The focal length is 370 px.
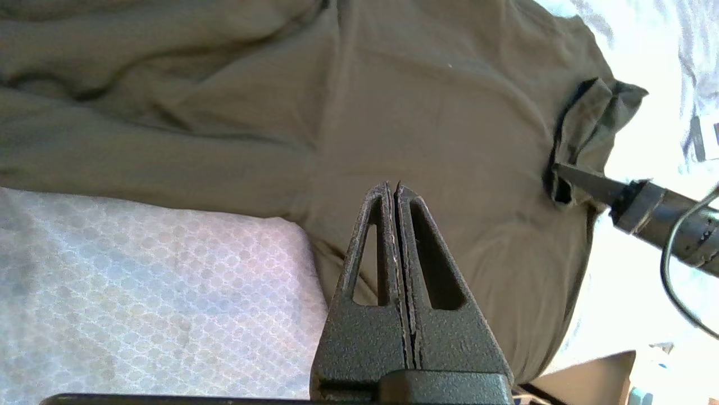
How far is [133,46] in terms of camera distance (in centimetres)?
16.3

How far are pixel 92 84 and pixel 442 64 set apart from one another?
0.230 meters

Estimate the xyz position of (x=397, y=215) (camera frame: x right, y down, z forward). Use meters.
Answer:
(0.011, 0.002, 0.105)

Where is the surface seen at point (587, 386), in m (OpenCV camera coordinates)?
(0.721, 0.565, 1.151)

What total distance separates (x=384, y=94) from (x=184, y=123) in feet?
0.438

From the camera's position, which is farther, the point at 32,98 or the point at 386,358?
the point at 32,98

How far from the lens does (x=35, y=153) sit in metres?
0.148

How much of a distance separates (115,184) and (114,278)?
48 millimetres

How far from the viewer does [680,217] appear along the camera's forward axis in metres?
0.334

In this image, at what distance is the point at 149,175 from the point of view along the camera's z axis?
172 millimetres

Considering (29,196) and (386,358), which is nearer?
(386,358)

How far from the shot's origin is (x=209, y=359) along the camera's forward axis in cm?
21.9

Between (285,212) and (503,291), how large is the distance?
29.9 cm

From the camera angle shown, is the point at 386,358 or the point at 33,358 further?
the point at 33,358

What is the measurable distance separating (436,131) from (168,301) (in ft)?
0.743

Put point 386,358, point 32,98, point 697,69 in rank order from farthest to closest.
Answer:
point 697,69, point 32,98, point 386,358

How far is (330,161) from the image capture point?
23.7 centimetres

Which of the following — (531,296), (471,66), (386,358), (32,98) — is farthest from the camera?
(531,296)

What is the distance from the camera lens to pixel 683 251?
0.340 metres

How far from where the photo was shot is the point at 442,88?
0.294 m

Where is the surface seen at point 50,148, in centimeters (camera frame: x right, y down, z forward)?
(-12.8, -2.4, 15.0)

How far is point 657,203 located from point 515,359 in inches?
9.79

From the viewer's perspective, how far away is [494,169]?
1.196 ft
